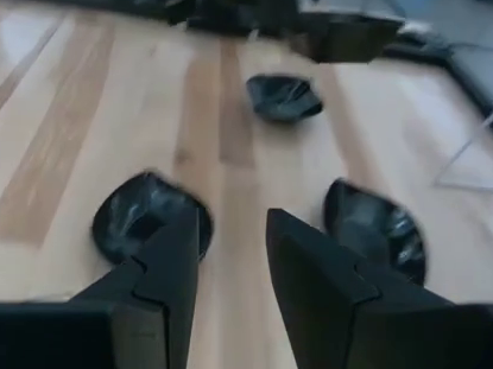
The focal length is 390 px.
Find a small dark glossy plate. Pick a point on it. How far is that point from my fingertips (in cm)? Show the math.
Where the fingertips would meet: at (233, 223), depth: about 10.9 cm
Small dark glossy plate: at (146, 204), depth: about 30.2 cm
Ahead = object depth - fingertip depth = 30.2 - 10.9 = 19.3 cm
Right of the fingertips: about -4.9 cm
Down from the fingertips: about 1.9 cm
Straight-line distance = sqrt(ahead^2 + right^2 + down^2) = sqrt(19.3^2 + (-4.9)^2 + 1.9^2) = 20.0 cm
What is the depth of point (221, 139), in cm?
40.3
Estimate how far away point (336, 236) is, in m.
0.31
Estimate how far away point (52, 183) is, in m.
0.33
